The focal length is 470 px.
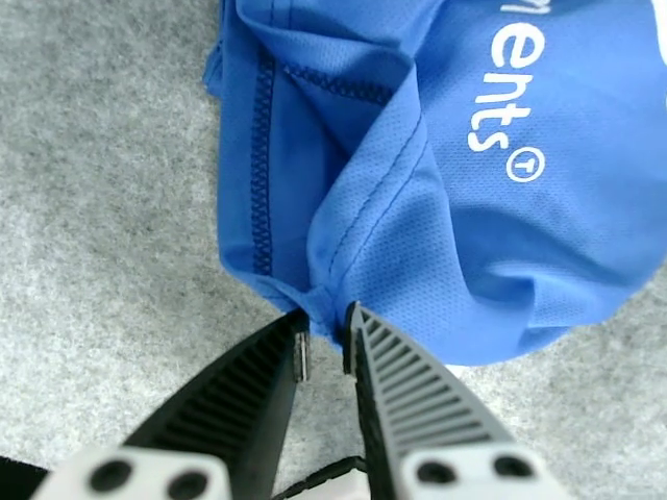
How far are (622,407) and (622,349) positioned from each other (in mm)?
36

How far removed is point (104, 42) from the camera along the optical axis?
0.166 metres

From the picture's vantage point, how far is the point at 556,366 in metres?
0.222

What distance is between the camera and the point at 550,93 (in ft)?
0.533

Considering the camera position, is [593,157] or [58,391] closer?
[593,157]

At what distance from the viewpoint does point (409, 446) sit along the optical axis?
8.0 cm

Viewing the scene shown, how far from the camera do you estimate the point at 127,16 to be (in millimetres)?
163

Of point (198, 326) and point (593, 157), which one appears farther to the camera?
point (198, 326)

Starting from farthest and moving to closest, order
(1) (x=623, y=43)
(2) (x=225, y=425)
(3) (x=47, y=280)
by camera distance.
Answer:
(3) (x=47, y=280)
(1) (x=623, y=43)
(2) (x=225, y=425)

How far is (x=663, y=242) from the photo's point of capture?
18.4 cm

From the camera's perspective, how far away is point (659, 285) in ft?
0.667

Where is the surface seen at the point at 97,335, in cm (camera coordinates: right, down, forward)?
(-11.0, 3.9, 22.0)

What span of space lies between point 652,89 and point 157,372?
236mm

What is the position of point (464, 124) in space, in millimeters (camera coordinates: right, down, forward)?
(46, -44, 165)

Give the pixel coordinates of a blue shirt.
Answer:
(448,208)

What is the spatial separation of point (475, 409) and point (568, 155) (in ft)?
0.398

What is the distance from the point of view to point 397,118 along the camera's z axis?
0.147 metres

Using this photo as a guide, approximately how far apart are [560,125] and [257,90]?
108 mm
